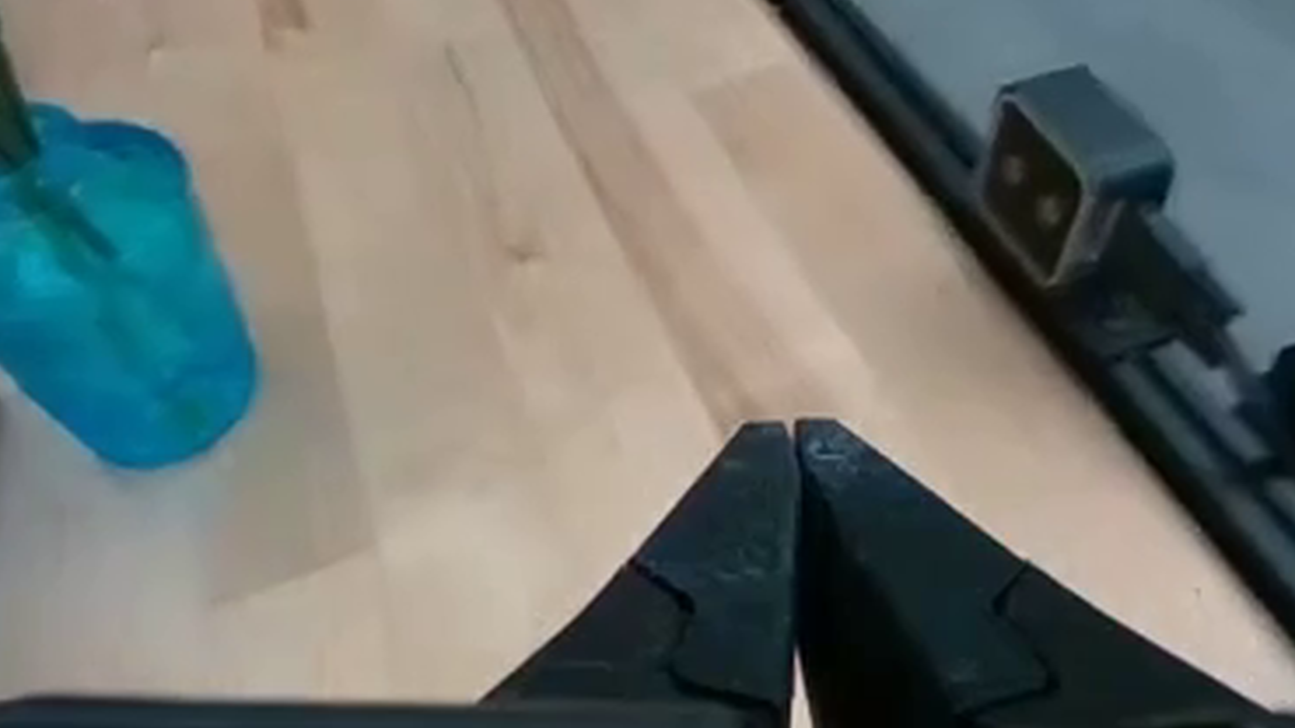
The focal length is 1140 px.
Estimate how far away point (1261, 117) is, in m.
1.61
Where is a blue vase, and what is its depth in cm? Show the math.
Pixel: (68, 267)
Endpoints: (10, 374), (188, 181)
Size in the image = sqrt((188 - 10)^2 + (374 - 181)^2) = 263 px
Physical size: about 6.6 cm
Depth = focal length * physical size / size in the image = 1140 * 6.6 / 263 = 28.6 cm
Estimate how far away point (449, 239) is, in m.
0.38
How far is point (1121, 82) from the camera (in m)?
1.70
